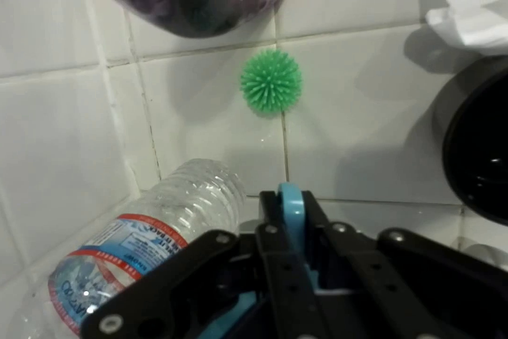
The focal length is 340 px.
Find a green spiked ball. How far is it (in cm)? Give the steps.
Position in the image: (270, 81)
Edges: (254, 55), (288, 109)
Size in the image = √((288 − 254)² + (109 − 55)²) = 64 px
Physical size ≈ 3.9 cm
Distance from the camera = focal length × physical size ÷ size in the image = 340 × 3.9 ÷ 64 = 20.7 cm
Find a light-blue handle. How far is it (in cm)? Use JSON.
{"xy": [294, 218], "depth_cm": 15.0}
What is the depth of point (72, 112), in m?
0.253
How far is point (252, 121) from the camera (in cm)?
25.1
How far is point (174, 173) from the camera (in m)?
0.261
